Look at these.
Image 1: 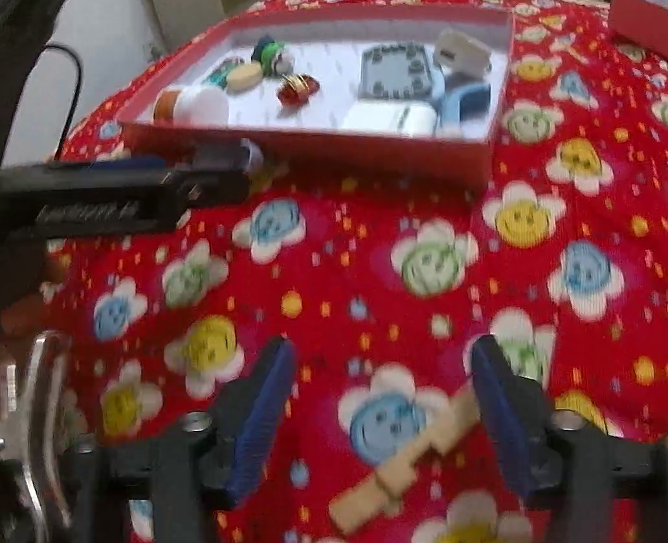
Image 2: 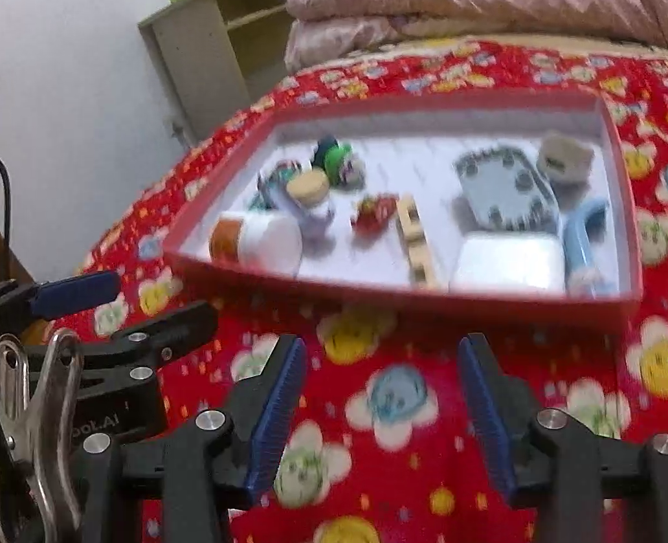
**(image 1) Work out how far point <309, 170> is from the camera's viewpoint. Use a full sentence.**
In camera coordinates, point <309, 170> has a depth of 224 mm.

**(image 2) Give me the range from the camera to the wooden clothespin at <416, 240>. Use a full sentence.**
The distance between the lens and the wooden clothespin at <416, 240> is 215 mm.

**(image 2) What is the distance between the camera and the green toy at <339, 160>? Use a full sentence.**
The distance from the camera to the green toy at <339, 160> is 272 mm.

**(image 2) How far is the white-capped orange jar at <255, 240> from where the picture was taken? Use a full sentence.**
The white-capped orange jar at <255, 240> lies at roughly 214 mm from the camera.

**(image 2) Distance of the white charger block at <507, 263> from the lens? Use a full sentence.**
Seen from the camera, the white charger block at <507, 263> lies at a depth of 169 mm.

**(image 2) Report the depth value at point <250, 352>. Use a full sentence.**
Seen from the camera, point <250, 352> lies at a depth of 217 mm.

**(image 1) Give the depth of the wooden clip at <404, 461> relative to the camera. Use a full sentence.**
The wooden clip at <404, 461> appears at a camera distance of 124 mm.

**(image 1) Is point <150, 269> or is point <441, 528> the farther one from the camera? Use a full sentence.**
Between point <150, 269> and point <441, 528>, the object deeper in the scene is point <150, 269>.

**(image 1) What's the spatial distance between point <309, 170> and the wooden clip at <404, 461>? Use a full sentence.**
The real-world distance between point <309, 170> and the wooden clip at <404, 461> is approximately 162 mm.

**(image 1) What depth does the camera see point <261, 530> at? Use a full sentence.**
Measured from the camera, point <261, 530> is 127 mm away.

